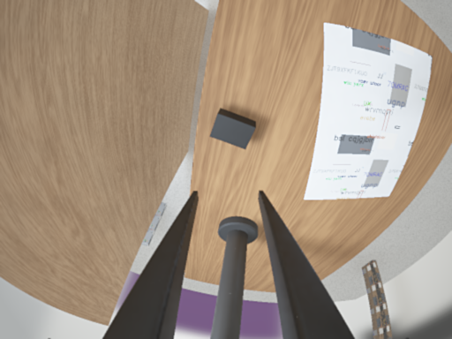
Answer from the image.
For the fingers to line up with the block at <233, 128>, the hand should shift seven millimetres to the right.
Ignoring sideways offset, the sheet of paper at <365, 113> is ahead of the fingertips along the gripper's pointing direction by one hundred thirty-two millimetres.
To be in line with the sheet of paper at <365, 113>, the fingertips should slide two hundred six millimetres to the right.
